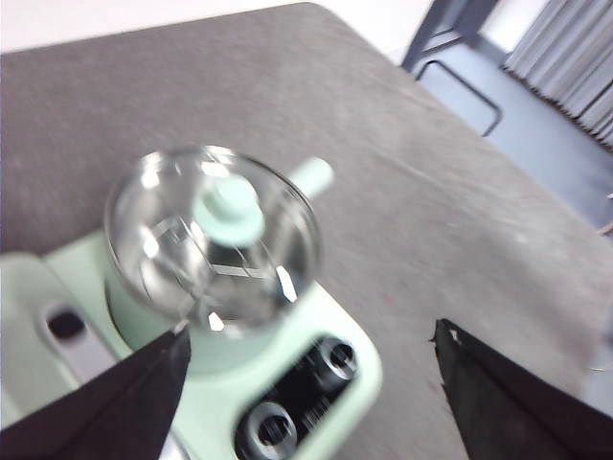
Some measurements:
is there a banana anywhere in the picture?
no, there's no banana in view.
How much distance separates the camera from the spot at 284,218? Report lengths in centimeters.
36.4
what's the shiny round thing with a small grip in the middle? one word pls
lid
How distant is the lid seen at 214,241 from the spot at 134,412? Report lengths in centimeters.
23.3
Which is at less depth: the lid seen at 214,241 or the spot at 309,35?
lid seen at 214,241
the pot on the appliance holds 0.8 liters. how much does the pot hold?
it holds 0.8 liters.
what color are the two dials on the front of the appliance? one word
black
